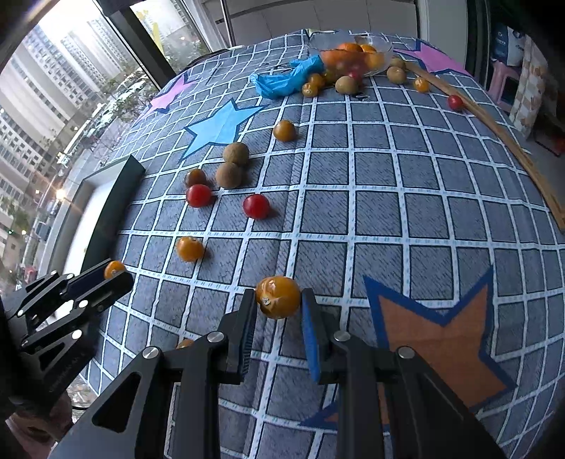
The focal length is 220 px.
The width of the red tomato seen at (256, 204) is 2.0 cm.
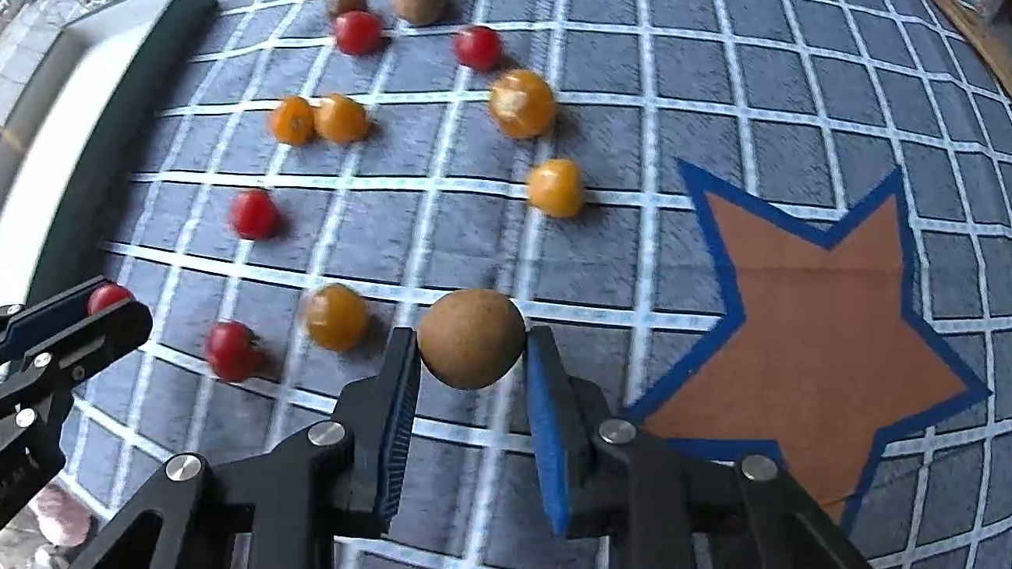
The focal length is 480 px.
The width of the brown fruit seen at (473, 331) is 2.6 cm.
